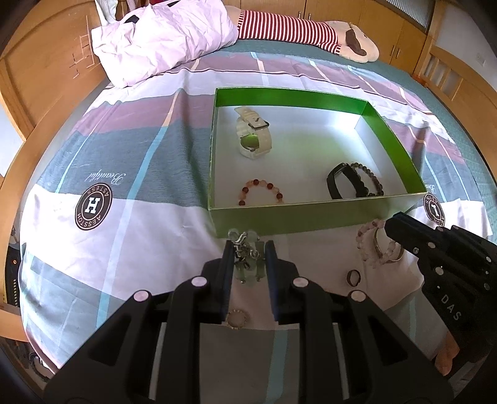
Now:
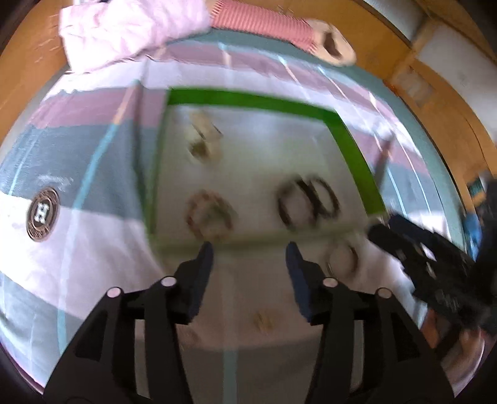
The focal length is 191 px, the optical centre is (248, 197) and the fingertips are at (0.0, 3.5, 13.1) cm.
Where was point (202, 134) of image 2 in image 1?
[251, 125]
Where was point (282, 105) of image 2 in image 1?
[318, 99]
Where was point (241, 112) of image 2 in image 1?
[282, 110]
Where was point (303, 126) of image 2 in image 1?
[340, 119]
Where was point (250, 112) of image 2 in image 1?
[291, 110]
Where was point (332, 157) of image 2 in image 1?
[372, 146]
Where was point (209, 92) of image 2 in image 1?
[251, 91]
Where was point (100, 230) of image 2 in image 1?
[155, 215]
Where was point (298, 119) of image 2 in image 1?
[335, 113]
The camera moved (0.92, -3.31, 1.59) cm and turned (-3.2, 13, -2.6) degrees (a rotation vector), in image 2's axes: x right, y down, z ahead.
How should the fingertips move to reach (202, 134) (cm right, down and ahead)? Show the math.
In image 1: (251, 125)
Lens distortion: small
Without the rotation = (251, 125) rotated by (3.2, -13, 2.6) degrees = (210, 110)
Disparity in y = 110 − 134 = -24 px
Pixels from centre = 110 − 197 = -87 px
Depth = (focal length × move down − pixels from centre × move ahead) / disparity = (191 × (-3.31) − (-87) × 1.59) / (-24) = (-632.21 − (-138.33)) / (-24) = -493.88 / (-24) = 20.6 cm
Right of the camera ≈ -5.2 cm
Down from the camera ≈ -7.2 cm
From the fingertips = (right, down, depth) − fingertips = (-5.2, -7.2, 20.6) − (0.0, 3.5, 13.1) = (-5.2, -10.7, 7.5) cm
Between the fingers? no
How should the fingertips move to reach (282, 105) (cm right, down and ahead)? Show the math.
In image 1: (318, 99)
Lens distortion: too large to triangulate
Depth by eye ≈ 26.8 cm
Right of the camera ≈ 5.3 cm
Down from the camera ≈ -14.1 cm
From the fingertips = (right, down, depth) − fingertips = (5.3, -14.1, 26.8) − (0.0, 3.5, 13.1) = (5.3, -17.6, 13.7) cm
Between the fingers? no
